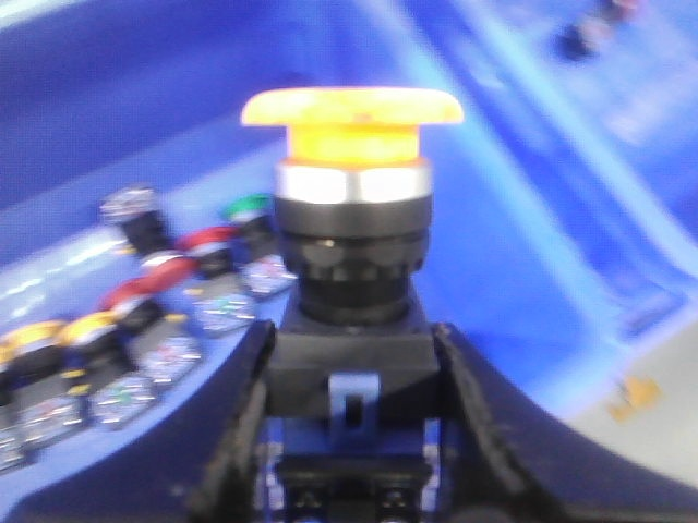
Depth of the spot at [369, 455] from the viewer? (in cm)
8.6 cm.
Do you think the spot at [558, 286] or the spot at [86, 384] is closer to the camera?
The spot at [558, 286] is in front.
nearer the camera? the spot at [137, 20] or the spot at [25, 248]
The spot at [137, 20], I think.
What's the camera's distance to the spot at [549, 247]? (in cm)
The spot at [549, 247] sits about 25.6 cm away.
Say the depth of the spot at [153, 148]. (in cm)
That's 44.1 cm.
